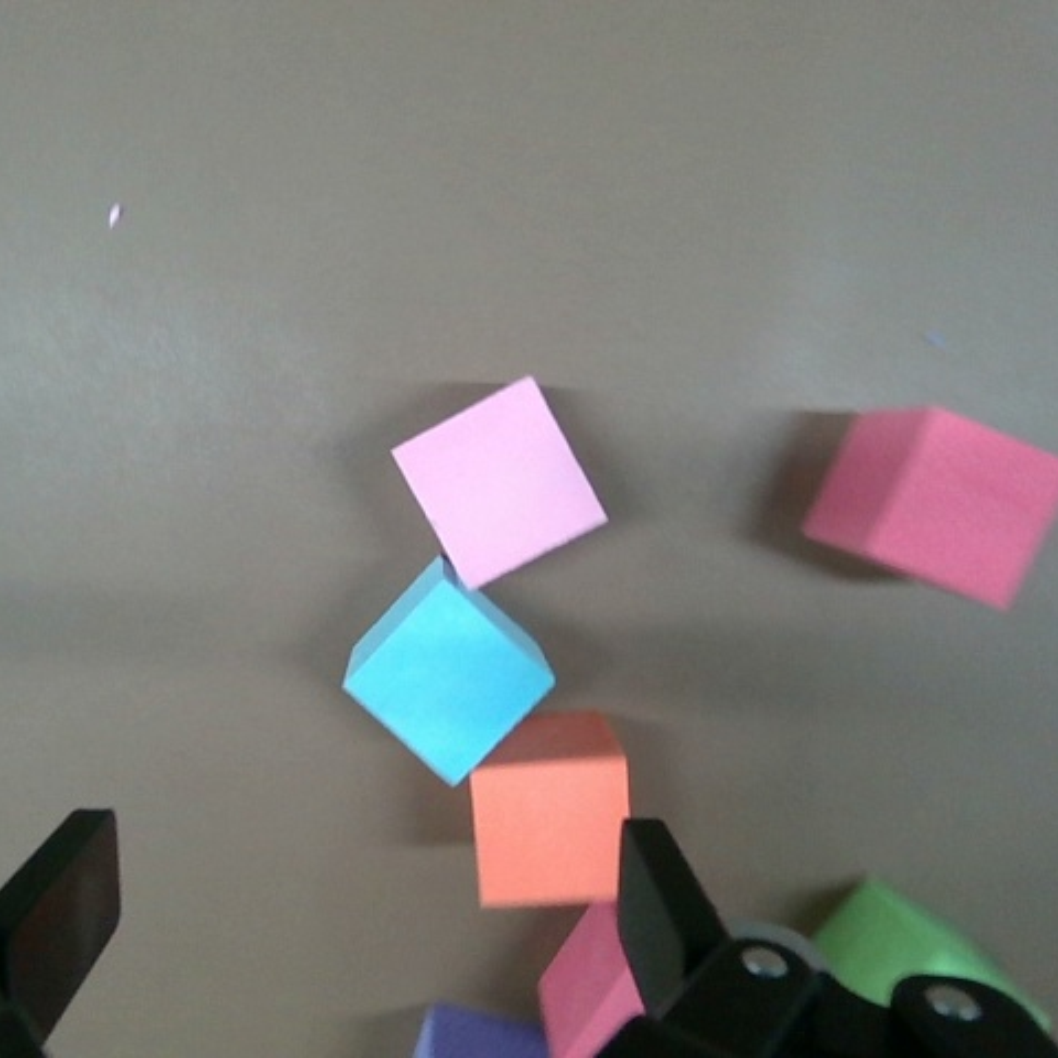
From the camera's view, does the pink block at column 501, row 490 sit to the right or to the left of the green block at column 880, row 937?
left
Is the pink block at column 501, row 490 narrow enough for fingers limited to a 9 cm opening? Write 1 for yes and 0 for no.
1
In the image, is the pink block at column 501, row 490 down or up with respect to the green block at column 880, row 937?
up
